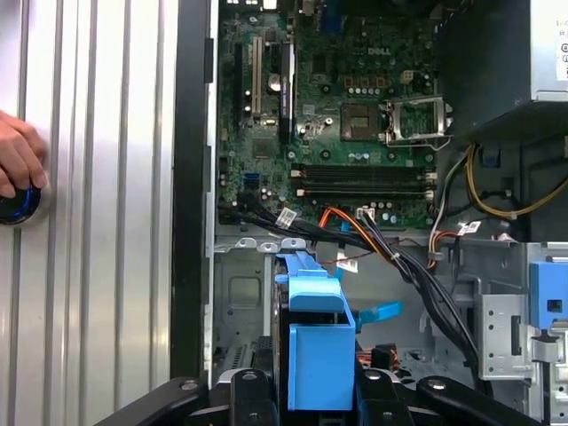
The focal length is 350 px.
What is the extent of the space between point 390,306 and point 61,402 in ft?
1.289

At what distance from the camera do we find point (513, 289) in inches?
10.35

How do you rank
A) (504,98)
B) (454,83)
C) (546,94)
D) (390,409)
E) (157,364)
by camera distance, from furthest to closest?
(157,364) → (454,83) → (504,98) → (546,94) → (390,409)

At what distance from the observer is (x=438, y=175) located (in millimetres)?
406

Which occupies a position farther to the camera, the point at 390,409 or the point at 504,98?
the point at 504,98

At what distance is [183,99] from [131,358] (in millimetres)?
312

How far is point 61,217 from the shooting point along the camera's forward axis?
1.327 feet

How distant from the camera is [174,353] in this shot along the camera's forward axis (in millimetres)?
230

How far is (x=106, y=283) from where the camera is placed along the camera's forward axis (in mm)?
404

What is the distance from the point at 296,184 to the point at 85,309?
0.924 feet

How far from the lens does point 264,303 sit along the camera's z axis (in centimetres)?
39.3

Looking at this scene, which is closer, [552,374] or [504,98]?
[552,374]

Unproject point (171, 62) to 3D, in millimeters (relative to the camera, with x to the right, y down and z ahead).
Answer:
(-130, -183, 414)

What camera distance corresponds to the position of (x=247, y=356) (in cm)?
35.3

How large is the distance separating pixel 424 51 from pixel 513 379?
34.3 centimetres

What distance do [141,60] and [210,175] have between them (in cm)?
26.1

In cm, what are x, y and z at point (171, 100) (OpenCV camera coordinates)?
(-12.9, -13.7, 41.2)

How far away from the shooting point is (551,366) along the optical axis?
0.247 metres

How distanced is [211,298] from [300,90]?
26.4cm

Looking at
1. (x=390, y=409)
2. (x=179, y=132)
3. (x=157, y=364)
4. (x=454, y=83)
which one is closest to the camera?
(x=390, y=409)

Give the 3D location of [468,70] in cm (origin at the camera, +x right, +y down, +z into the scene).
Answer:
(18.4, -14.5, 34.4)

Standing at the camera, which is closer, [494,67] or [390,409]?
[390,409]

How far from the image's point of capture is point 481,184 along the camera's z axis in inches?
16.06
